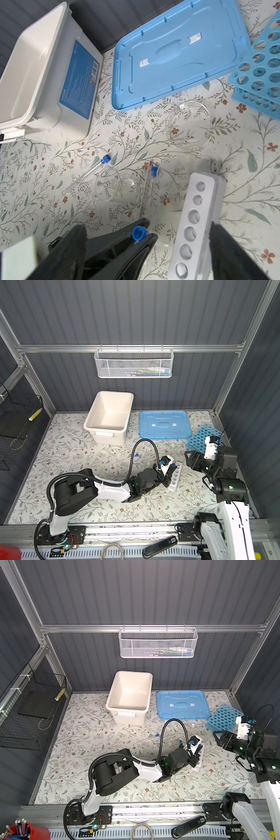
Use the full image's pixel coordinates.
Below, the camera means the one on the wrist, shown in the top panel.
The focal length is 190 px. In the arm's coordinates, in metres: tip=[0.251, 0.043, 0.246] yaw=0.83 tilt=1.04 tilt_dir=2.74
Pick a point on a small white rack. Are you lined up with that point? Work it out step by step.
Small white rack: pixel (196, 224)
Spot straight below the gripper: (224, 232)
Offset right in the picture ≈ -0.028 m
Offset up in the picture ≈ 0.010 m
Picture right, in the arm's axes = (cos(yaw), sin(yaw)) = (cos(0.83), sin(0.83)) = (0.675, 0.738)
Picture up, in the arm's axes = (-sin(yaw), cos(yaw)) = (-0.738, 0.675)
Move = offset right × picture right + offset up × picture up = -0.028 × (0.675, 0.738) + 0.010 × (-0.738, 0.675) = (-0.026, -0.014) m
New position = tip + move = (0.251, 0.043) + (-0.026, -0.014) = (0.225, 0.029) m
Distance to move = √((-0.026)² + (-0.014)²) = 0.030 m
Lined up (within 0.02 m)? 0.030 ≥ 0.02, so no
